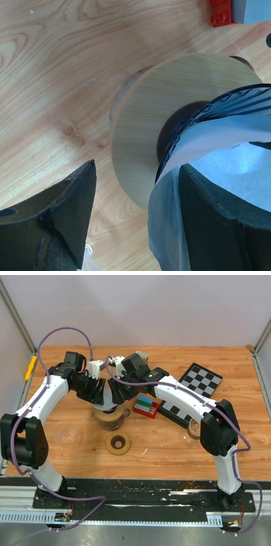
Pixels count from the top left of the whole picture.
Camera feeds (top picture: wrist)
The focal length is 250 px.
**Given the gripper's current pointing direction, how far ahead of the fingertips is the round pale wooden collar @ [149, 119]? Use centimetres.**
approx. 2.4 centimetres

